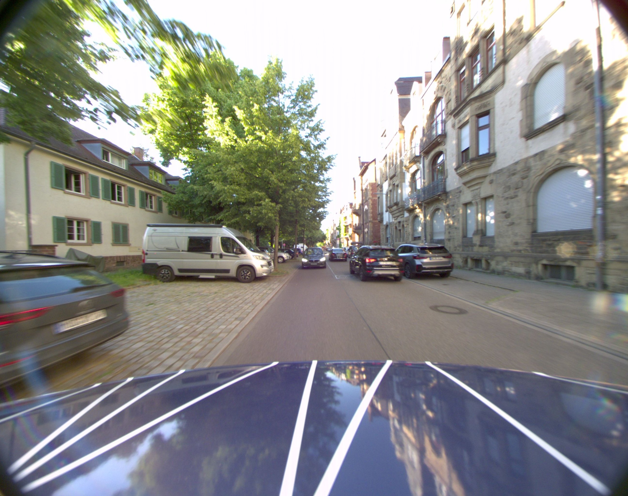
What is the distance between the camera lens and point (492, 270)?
10.1 metres

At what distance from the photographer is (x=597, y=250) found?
6309 millimetres

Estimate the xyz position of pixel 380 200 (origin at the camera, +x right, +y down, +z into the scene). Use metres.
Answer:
(8.04, -6.11, 27.12)

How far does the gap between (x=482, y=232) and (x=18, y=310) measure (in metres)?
14.3

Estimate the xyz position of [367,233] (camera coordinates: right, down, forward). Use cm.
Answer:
(852, -276, 3608)

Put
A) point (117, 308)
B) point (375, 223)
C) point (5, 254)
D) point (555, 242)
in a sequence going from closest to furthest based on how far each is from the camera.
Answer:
point (117, 308), point (555, 242), point (5, 254), point (375, 223)

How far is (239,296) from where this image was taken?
745 centimetres

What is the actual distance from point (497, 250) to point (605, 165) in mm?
4474

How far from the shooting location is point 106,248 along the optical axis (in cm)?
1413

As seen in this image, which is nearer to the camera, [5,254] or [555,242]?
[555,242]

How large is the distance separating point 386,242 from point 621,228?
2063 cm

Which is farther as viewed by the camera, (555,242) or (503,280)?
(503,280)

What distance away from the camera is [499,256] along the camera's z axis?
9.78 meters

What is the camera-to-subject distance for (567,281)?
725 cm

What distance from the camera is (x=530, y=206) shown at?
27.3 ft

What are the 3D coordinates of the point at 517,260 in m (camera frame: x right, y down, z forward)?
(8.04, 0.41, 8.76)

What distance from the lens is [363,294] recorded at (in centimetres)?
751

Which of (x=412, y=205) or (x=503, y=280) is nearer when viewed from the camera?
(x=503, y=280)

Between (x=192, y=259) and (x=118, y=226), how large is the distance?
10.2 meters

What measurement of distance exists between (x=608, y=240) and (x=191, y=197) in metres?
20.0

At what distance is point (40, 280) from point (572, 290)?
1189 centimetres

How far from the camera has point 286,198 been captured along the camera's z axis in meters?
11.3

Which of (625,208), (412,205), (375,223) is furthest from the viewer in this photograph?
(375,223)
